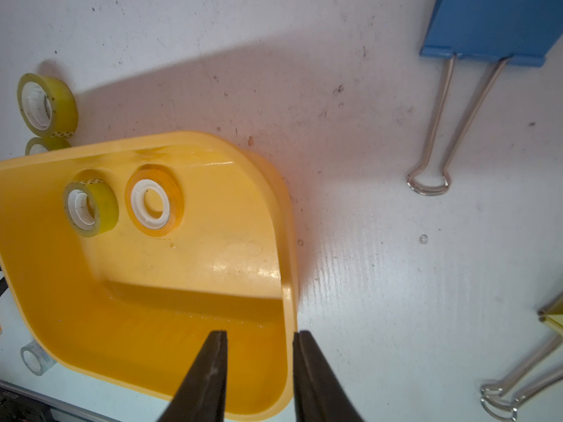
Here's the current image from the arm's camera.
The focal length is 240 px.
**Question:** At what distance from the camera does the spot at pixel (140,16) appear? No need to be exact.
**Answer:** Estimated at 167 mm.

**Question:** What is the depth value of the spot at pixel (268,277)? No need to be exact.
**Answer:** I'd say 192 mm.

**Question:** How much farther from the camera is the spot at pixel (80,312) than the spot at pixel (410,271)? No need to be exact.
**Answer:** Depth difference is 61 mm.

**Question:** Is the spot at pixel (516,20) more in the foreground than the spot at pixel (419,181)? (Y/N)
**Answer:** Y.

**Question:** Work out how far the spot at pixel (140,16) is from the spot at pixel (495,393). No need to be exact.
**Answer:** Close to 350 mm.

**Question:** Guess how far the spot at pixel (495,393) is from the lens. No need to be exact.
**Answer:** Its depth is about 169 mm.

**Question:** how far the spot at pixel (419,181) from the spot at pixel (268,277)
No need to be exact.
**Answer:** approx 124 mm

